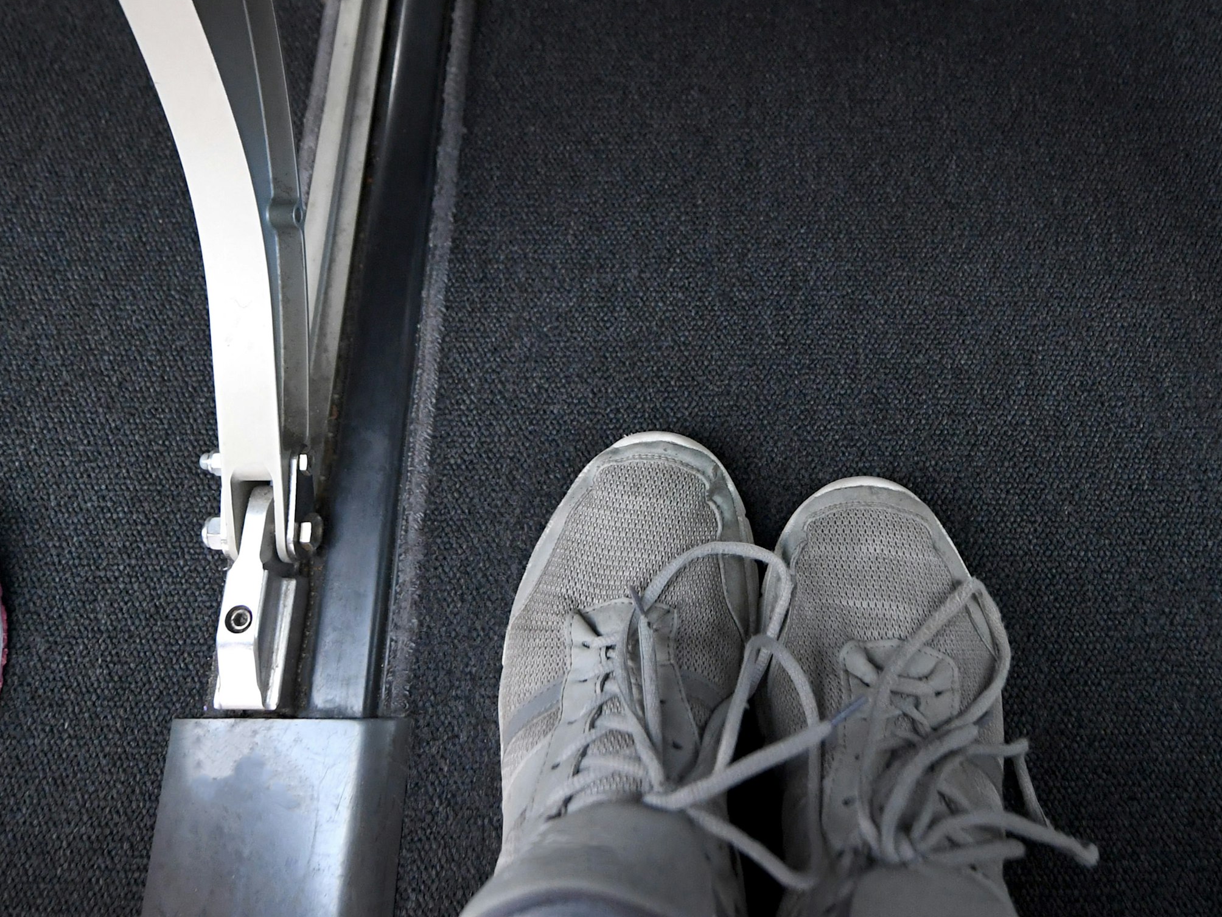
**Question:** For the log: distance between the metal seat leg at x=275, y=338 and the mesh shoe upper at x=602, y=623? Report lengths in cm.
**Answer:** 14.3 centimeters

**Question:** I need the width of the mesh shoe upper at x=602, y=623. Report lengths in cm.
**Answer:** 8.3 centimeters

